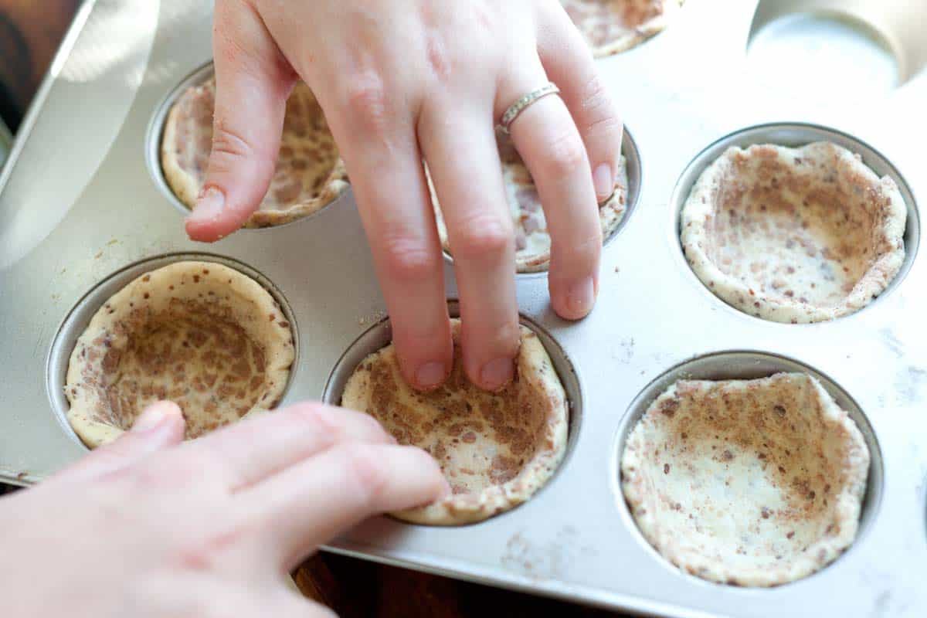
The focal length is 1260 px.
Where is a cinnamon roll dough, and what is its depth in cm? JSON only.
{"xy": [180, 352], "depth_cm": 38.6}
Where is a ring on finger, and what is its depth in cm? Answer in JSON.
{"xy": [525, 105], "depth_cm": 32.4}
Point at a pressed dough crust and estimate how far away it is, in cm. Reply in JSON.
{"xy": [747, 477], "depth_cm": 34.4}
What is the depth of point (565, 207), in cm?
32.1
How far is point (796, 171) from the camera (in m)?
0.385
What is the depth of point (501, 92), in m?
0.325
